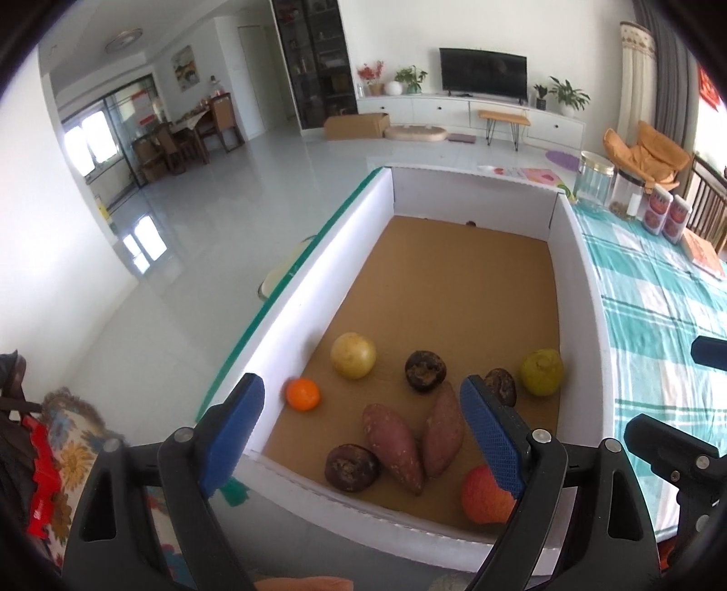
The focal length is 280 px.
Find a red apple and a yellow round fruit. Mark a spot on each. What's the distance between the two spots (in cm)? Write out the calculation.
Red apple: at (481, 498), depth ~ 15.5 cm
Yellow round fruit: at (353, 363), depth ~ 27.2 cm
Offset across the image ~ 12.8 cm
Depth offset = 27.2 - 15.5 = 11.7 cm
Total distance = sqrt(offset across the image**2 + depth offset**2) = sqrt(12.8**2 + 11.7**2) = 17.3 cm
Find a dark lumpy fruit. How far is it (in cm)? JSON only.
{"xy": [425, 371], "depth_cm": 26.4}
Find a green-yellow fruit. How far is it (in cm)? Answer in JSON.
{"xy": [541, 371], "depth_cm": 22.1}
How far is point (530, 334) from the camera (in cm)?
29.4
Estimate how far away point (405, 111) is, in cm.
233.1
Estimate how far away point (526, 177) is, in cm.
48.7
